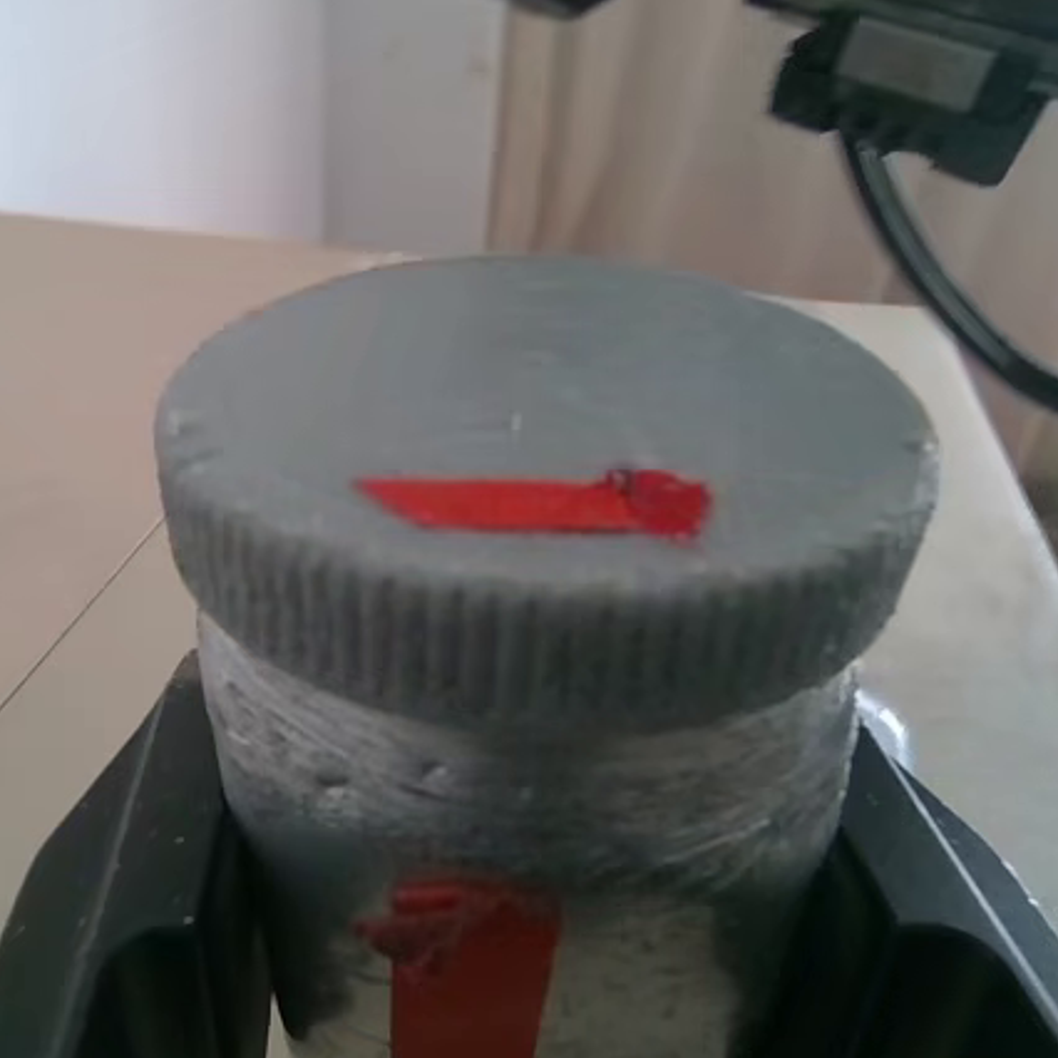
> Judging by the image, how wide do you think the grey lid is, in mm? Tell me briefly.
That'd be about 44 millimetres.
